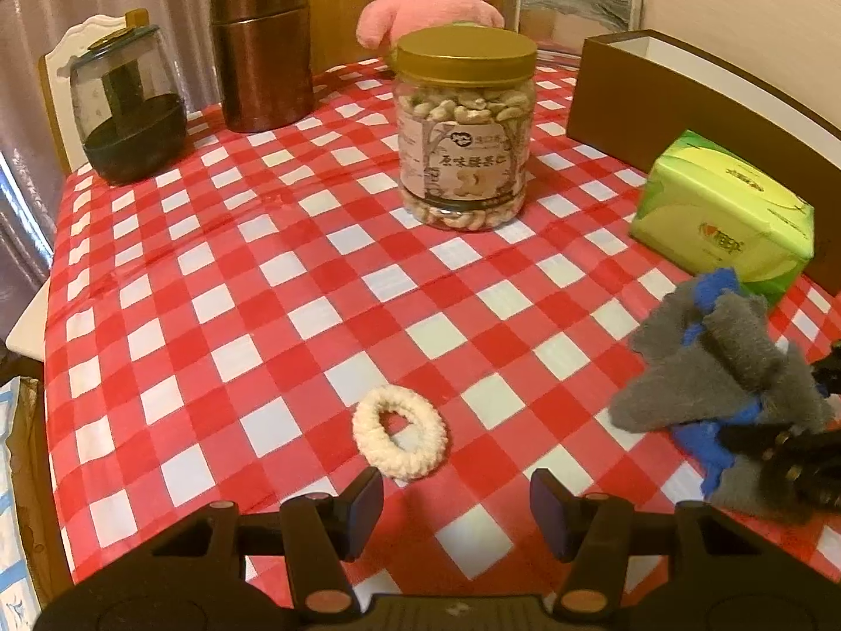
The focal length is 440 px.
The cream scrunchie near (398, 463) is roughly 5 centimetres across.
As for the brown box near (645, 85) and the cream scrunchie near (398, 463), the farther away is the brown box.
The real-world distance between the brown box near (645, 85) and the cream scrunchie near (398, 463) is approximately 39 centimetres.
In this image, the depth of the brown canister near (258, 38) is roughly 31 centimetres.
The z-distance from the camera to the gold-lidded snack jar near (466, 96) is 23 centimetres.
